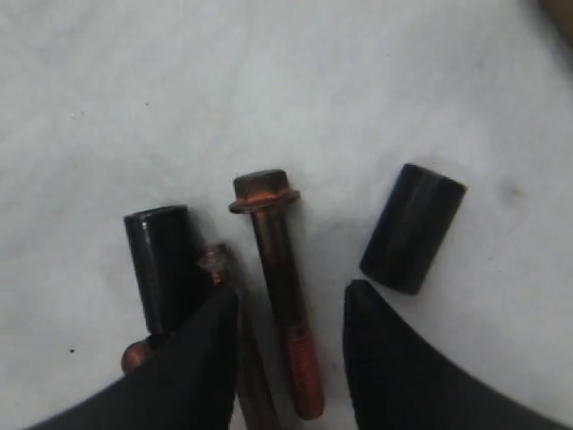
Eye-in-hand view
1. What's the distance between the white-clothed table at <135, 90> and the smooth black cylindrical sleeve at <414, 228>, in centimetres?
9.0
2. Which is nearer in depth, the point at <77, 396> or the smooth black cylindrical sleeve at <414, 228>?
smooth black cylindrical sleeve at <414, 228>
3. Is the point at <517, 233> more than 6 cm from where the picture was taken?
Yes
